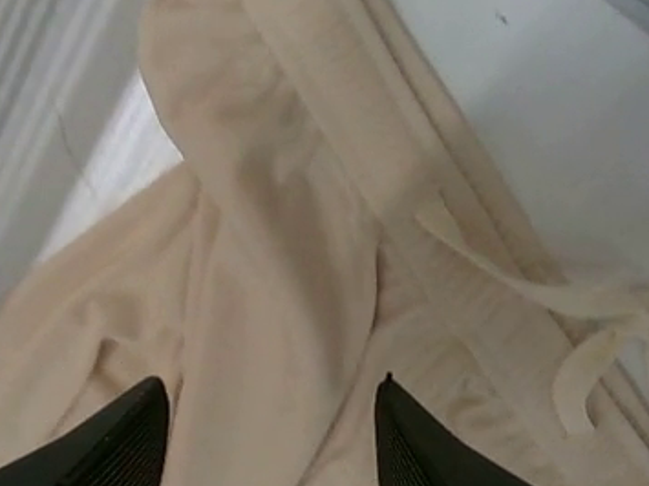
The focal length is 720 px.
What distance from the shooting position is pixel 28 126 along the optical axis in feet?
0.870

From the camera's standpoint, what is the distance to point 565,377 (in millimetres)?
270

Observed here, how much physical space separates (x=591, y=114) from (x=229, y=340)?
154mm

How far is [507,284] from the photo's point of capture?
263 mm

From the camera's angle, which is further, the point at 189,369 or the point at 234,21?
the point at 189,369

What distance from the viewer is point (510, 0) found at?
0.785 ft

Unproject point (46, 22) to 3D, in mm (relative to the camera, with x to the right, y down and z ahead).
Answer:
(-97, -77, 255)

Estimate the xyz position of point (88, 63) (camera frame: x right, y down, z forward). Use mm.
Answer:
(-83, -63, 257)

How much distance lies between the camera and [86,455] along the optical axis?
9.7 cm

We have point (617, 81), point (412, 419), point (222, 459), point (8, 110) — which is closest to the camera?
point (412, 419)

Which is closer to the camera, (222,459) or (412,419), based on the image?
(412,419)

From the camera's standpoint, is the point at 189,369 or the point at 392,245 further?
the point at 189,369

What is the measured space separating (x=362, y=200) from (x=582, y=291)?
0.086 metres

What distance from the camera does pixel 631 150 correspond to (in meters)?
0.248

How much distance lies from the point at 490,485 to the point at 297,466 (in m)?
0.213

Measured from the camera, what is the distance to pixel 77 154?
10.48 inches

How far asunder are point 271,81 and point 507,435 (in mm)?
162

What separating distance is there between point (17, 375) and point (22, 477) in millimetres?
226

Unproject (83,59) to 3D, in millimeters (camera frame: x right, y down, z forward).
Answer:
(-85, -64, 257)

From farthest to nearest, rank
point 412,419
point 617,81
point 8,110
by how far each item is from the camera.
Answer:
point 8,110 > point 617,81 > point 412,419

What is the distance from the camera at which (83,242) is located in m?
0.275

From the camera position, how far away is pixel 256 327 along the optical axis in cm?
27.7

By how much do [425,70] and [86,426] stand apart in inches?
6.97
